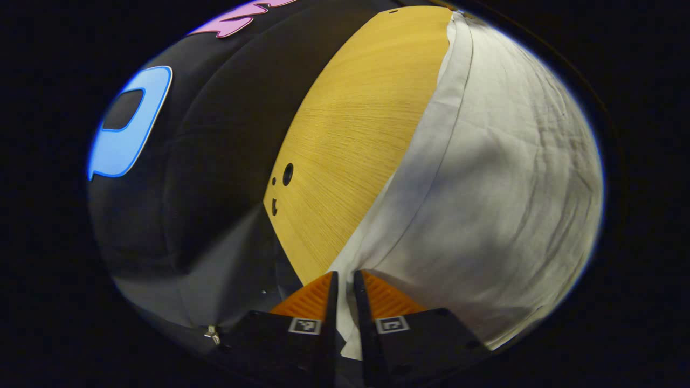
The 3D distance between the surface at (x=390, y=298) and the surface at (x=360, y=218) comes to 10.2 cm.
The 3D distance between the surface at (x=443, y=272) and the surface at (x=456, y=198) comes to 6.0 cm.
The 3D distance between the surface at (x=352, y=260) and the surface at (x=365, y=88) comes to 27.1 cm.
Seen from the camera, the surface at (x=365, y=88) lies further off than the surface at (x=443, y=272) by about 12.3 cm.
